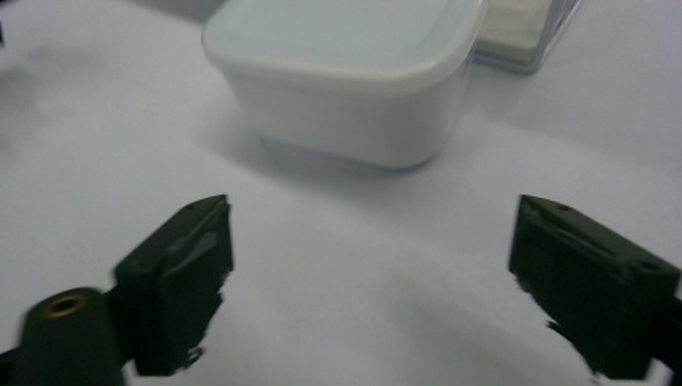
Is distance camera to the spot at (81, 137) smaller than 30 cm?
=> Yes.
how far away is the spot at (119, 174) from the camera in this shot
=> 21.0 cm.
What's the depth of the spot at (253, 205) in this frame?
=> 18.3 cm.
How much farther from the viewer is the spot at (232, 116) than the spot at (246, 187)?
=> 3.4 cm.
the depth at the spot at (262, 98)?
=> 16.8 cm.
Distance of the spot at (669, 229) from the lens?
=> 14.4 cm.
